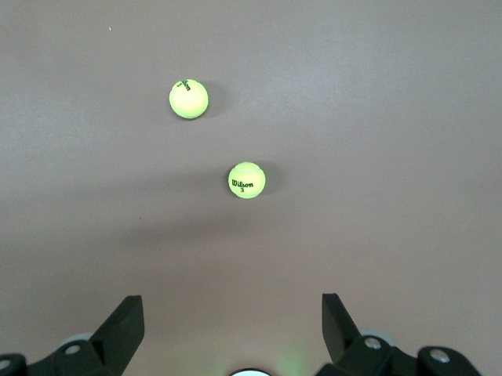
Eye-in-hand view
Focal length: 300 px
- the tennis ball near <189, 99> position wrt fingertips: 9 cm to the left, 17 cm up, 38 cm forward.
